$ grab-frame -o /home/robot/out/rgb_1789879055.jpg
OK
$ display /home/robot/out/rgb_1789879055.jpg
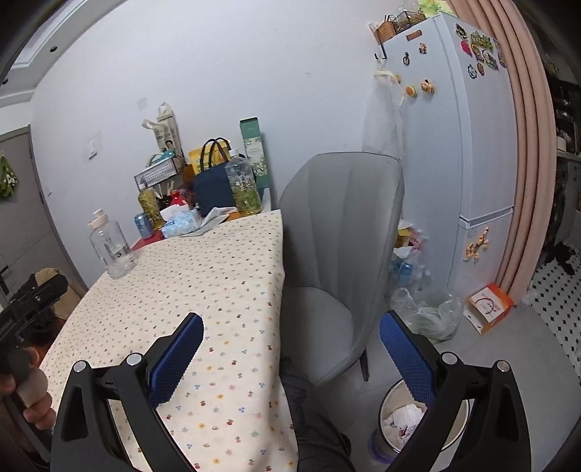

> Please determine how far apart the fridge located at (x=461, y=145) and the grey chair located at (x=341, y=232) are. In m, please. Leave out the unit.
0.590
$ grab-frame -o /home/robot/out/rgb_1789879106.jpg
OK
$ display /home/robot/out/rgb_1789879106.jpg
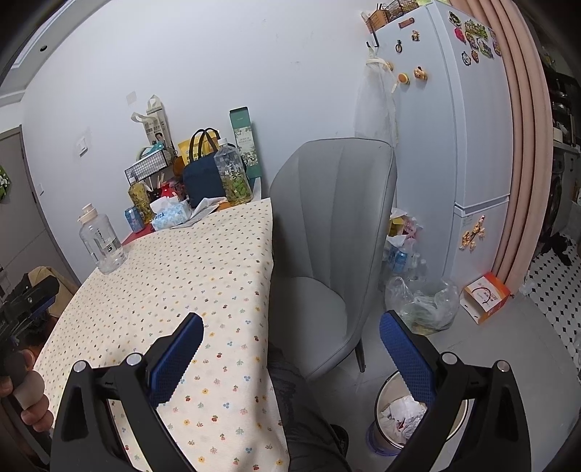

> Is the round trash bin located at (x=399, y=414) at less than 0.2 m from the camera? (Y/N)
N.
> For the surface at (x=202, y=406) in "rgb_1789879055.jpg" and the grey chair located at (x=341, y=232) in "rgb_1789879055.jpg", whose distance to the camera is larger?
grey chair located at (x=341, y=232) in "rgb_1789879055.jpg"
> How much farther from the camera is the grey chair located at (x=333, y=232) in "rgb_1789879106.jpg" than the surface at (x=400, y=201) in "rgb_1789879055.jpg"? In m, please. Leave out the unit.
0.208
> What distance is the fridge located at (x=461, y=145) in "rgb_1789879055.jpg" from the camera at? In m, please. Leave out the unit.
0.576
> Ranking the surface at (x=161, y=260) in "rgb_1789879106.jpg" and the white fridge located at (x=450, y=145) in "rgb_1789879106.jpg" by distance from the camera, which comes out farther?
white fridge located at (x=450, y=145) in "rgb_1789879106.jpg"
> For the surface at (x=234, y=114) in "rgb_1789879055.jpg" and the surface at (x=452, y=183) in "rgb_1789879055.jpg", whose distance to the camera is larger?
surface at (x=234, y=114) in "rgb_1789879055.jpg"
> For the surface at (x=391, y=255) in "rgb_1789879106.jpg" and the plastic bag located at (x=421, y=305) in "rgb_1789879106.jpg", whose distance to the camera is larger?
surface at (x=391, y=255) in "rgb_1789879106.jpg"
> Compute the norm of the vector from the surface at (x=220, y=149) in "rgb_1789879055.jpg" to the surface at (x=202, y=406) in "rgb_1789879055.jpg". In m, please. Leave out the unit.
0.805
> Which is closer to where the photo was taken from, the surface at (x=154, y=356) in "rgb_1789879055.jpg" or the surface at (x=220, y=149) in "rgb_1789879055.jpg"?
surface at (x=154, y=356) in "rgb_1789879055.jpg"
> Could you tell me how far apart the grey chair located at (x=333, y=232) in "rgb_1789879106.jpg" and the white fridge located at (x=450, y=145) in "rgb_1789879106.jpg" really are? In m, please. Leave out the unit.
0.594
